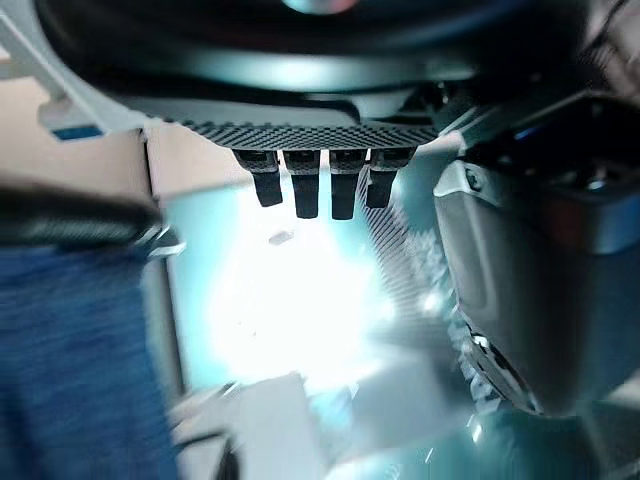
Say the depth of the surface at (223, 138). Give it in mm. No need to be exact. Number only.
70
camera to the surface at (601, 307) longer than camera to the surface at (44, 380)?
no
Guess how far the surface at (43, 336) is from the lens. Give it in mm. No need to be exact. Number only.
229
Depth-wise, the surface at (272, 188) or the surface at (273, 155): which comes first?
surface at (273, 155)
